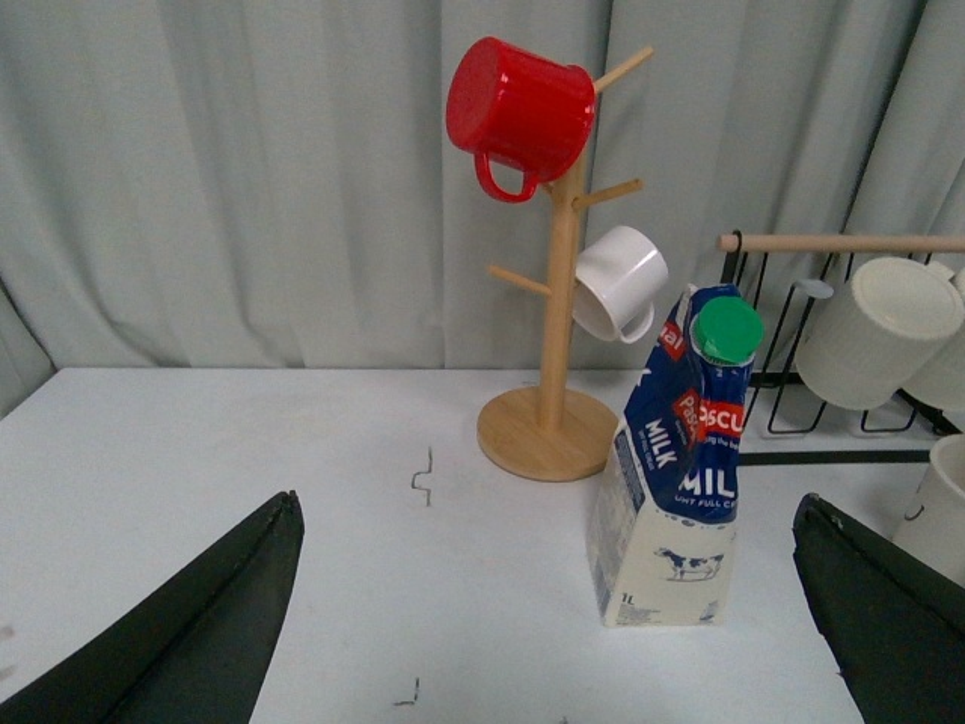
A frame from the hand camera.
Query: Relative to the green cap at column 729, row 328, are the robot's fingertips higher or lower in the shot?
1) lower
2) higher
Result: 1
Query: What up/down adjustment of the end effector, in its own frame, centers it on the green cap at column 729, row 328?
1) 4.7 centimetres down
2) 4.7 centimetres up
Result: 1
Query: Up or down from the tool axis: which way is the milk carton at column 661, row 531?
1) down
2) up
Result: 1
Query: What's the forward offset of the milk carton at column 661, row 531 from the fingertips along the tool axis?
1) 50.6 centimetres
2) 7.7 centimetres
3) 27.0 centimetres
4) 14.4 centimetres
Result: 4
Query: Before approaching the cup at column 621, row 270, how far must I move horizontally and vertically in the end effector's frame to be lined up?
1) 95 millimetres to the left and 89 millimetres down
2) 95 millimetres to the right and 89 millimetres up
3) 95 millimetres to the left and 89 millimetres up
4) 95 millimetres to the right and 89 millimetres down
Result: 4
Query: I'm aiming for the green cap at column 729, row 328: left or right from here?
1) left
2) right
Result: 2
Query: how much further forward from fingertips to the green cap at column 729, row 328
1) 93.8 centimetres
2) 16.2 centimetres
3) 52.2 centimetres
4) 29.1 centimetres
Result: 2
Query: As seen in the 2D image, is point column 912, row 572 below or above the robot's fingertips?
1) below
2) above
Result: 1
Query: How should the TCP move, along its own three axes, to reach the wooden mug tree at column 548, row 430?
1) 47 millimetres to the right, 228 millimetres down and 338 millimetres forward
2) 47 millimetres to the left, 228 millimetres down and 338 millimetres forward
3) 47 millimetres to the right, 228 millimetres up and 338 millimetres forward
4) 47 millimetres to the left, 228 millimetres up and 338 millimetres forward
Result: 1
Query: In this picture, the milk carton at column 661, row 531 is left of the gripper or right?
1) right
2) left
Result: 1
